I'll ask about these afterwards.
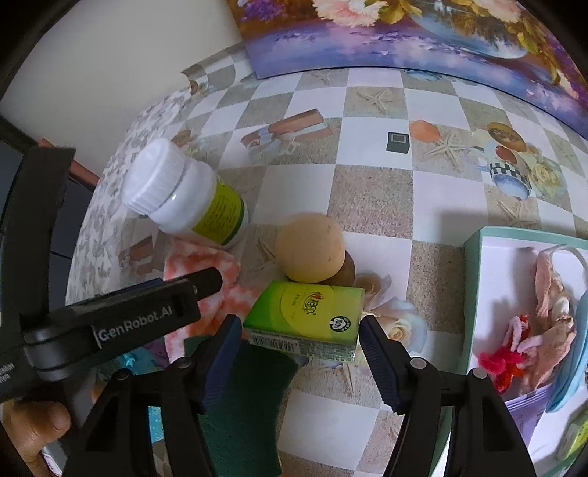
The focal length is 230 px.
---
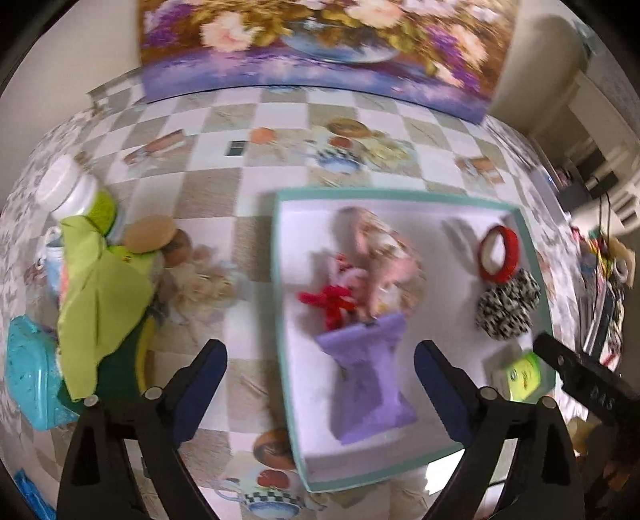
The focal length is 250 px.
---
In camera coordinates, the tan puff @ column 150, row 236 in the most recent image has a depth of 17.2 cm.
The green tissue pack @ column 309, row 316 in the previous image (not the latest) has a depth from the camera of 11.6 cm.
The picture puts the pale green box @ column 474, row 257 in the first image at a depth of 10.6 cm.
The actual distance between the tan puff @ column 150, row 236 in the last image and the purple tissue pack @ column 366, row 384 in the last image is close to 20.5 cm.
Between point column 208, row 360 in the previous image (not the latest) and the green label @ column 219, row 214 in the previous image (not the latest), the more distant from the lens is the green label @ column 219, row 214 in the previous image (not the latest).
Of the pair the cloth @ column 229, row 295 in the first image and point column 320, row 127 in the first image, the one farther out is point column 320, row 127 in the first image.
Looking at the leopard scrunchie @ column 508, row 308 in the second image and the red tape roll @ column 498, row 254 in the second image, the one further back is the red tape roll.
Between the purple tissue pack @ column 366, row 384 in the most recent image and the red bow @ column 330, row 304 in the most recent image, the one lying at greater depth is the red bow.
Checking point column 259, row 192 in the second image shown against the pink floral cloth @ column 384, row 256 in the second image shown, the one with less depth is the pink floral cloth @ column 384, row 256 in the second image shown.
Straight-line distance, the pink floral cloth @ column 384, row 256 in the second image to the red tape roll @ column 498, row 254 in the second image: 17.3 cm.
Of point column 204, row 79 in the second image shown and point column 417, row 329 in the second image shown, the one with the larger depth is point column 204, row 79 in the second image shown.
